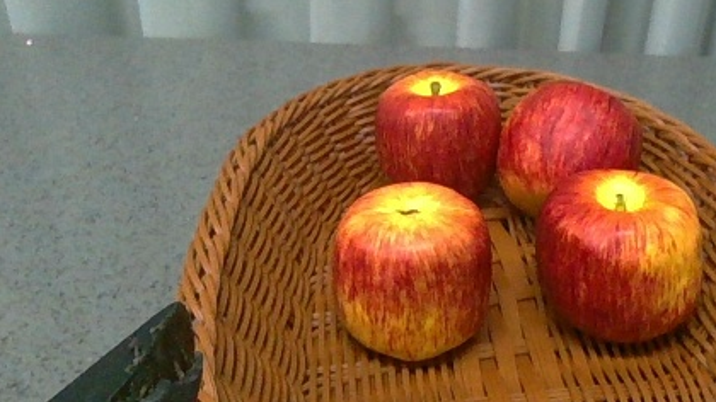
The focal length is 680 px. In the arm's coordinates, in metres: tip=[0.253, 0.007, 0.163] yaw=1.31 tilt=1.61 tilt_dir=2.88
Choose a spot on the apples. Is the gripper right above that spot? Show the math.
Apples: at (411, 268)
Spot straight below the gripper: below the picture
Offset right in the picture: about -0.004 m
Offset up in the picture: about 0.124 m
Picture right, in the arm's axes = (cos(yaw), sin(yaw)) = (cos(1.31), sin(1.31)) = (0.258, 0.966)
Picture up, in the arm's axes = (-sin(yaw), cos(yaw)) = (-0.966, 0.258)
Move = offset right * picture right + offset up * picture up = -0.004 * (0.258, 0.966) + 0.124 * (-0.966, 0.258) = (-0.121, 0.028) m
New position = tip + move = (0.253, 0.007) + (-0.121, 0.028) = (0.132, 0.035) m
Distance to move = sqrt((-0.121)^2 + 0.028^2) = 0.124 m
Lined up (within 0.02 m)? 0.124 >= 0.02, so no
